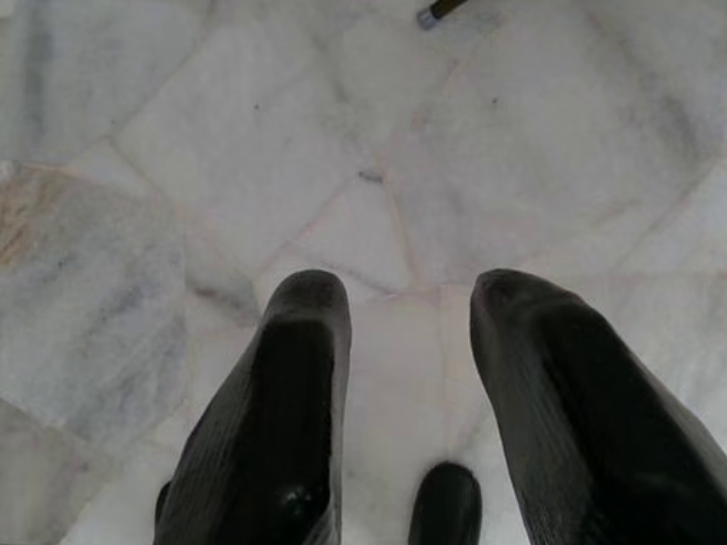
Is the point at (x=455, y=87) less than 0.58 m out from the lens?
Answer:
No.
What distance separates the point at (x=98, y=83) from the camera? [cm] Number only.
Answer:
85.5
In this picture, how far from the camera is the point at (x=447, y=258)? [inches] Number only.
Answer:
27.9
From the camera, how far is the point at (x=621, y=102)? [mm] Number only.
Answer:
716
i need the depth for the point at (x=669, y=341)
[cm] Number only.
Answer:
65.1
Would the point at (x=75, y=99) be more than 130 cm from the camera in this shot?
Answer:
No.
